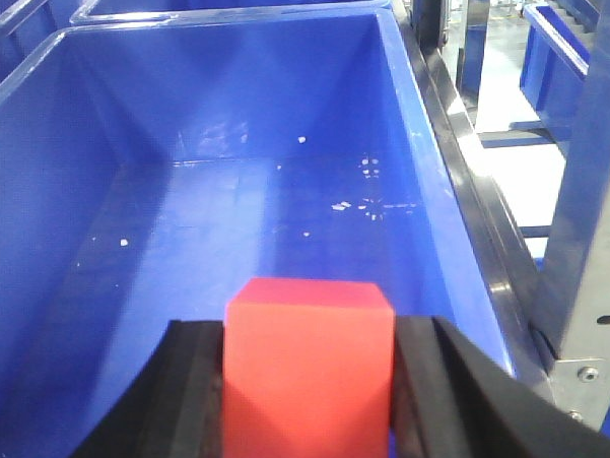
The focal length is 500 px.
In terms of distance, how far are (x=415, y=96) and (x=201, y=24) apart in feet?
0.83

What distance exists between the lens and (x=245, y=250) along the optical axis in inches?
19.57

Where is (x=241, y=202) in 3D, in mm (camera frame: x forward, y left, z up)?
(549, 70, 29)

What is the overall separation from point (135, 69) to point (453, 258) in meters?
0.42

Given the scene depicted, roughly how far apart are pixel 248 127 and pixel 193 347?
50.1cm

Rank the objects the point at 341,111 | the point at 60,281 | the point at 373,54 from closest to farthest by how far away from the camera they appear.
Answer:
1. the point at 60,281
2. the point at 373,54
3. the point at 341,111

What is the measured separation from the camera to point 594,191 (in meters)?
0.29

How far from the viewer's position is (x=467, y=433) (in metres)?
0.08

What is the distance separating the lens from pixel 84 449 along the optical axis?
2.89 inches

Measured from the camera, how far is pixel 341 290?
0.12 metres

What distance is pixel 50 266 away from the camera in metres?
0.46

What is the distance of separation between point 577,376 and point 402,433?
0.32 metres

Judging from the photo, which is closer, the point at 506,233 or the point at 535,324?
the point at 535,324

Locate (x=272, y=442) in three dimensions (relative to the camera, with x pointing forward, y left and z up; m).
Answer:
(0.102, 0.006, -0.042)

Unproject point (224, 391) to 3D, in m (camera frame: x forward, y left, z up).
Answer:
(0.102, 0.016, -0.032)

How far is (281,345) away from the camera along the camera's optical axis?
0.10m

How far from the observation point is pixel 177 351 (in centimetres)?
9.9

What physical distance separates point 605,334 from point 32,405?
0.41 m

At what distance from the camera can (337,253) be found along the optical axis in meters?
0.49

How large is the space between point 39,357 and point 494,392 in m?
0.43

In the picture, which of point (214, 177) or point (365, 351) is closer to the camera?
point (365, 351)

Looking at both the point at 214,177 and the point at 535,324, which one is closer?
the point at 535,324

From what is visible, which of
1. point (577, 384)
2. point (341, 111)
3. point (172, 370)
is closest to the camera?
point (172, 370)
